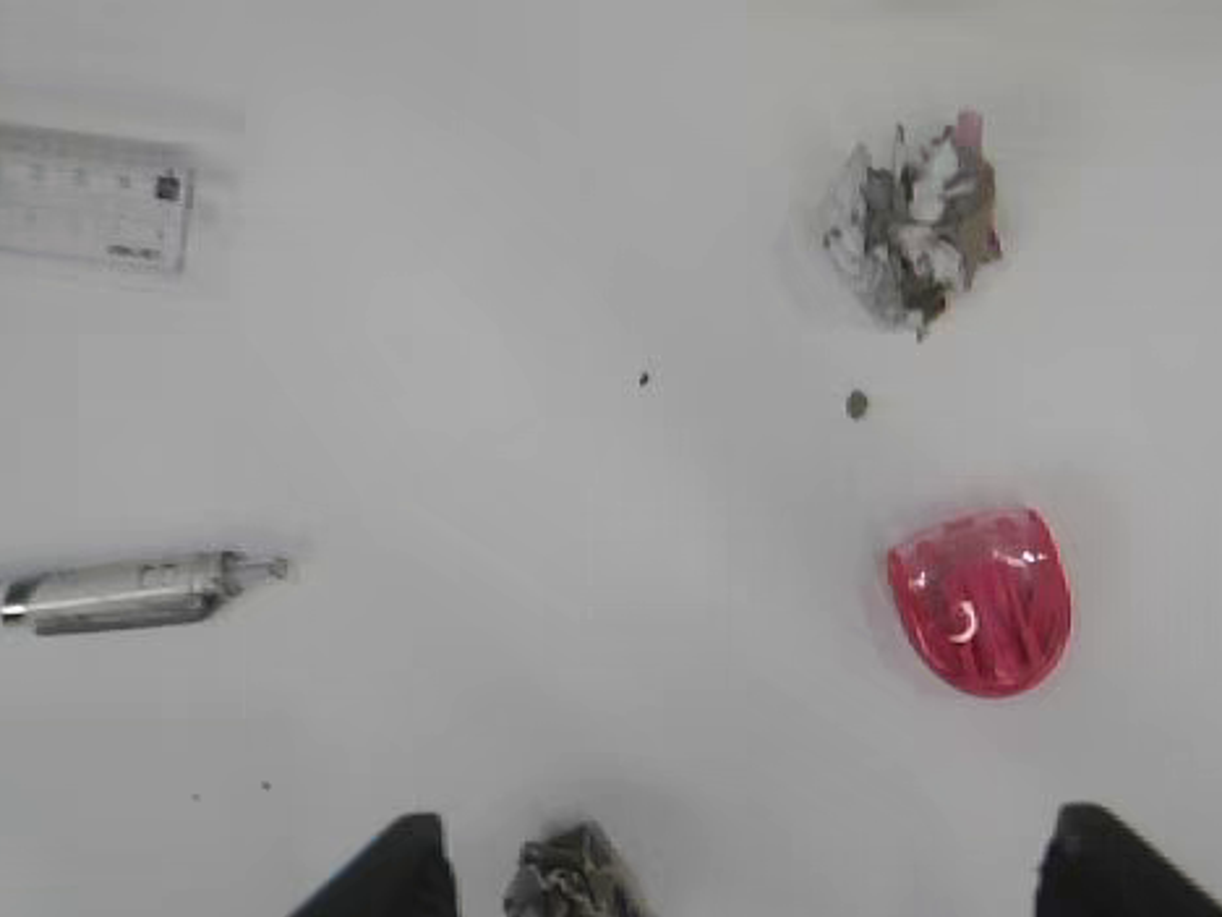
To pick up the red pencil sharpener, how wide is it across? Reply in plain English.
3.7cm or so.
